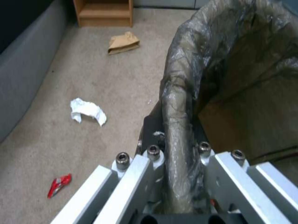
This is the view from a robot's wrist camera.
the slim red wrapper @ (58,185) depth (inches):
19
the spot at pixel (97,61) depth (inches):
35
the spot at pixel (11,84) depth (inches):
23
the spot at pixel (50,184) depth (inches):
20
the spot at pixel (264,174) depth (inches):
3
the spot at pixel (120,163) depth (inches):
4
